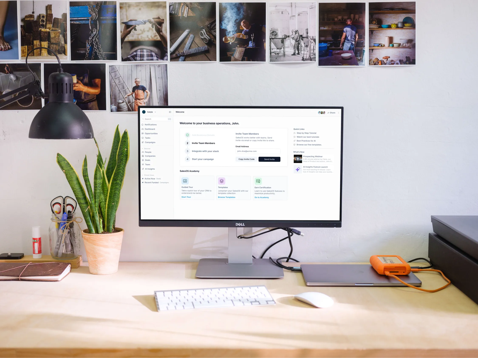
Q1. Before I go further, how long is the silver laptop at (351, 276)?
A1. 0.30 metres

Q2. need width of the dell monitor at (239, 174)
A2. 0.53 metres

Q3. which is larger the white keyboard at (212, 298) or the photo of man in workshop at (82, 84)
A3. the white keyboard

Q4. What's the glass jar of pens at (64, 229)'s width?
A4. 0.09 metres

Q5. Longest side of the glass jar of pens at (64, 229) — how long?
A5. 0.17 metres

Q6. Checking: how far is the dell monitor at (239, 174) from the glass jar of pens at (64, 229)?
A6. 0.51 metres

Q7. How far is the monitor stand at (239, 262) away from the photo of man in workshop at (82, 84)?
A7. 0.67 metres

